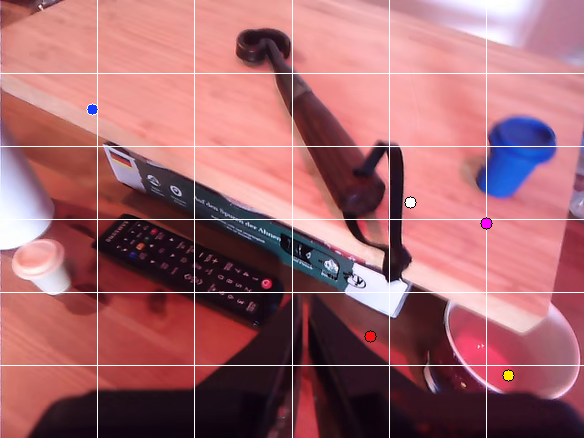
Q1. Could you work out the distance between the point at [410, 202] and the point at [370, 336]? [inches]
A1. The Euclidean distance from the point at [410, 202] to the point at [370, 336] measures 5.7 in.

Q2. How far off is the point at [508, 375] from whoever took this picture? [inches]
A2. The point at [508, 375] sits 12.5 in from the camera.

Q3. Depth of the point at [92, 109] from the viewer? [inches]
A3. From the viewpoint of this photo, the point at [92, 109] is 11.9 in away.

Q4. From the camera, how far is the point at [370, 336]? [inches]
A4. Measured from the camera, the point at [370, 336] is 14.0 in away.

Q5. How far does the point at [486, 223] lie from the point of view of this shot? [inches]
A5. Seen from the camera, the point at [486, 223] lies at a depth of 10.0 in.

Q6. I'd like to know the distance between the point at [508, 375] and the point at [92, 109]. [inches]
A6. Going straight from the point at [508, 375] to the point at [92, 109] covers 14.5 in.

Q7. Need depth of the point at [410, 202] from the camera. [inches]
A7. The point at [410, 202] is at a depth of 10.4 in.

